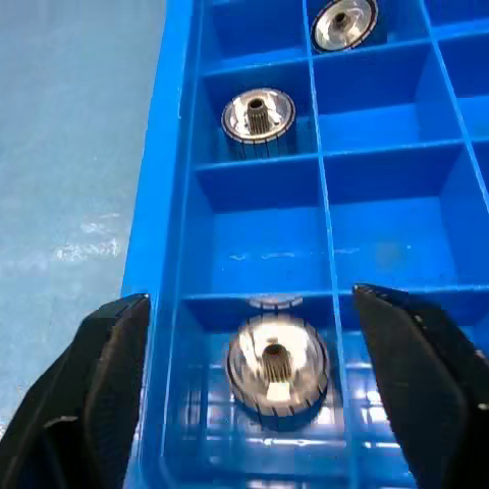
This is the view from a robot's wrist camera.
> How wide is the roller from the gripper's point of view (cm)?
Around 3.6 cm, I'd say.
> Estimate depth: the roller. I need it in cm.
It's 14.0 cm away.
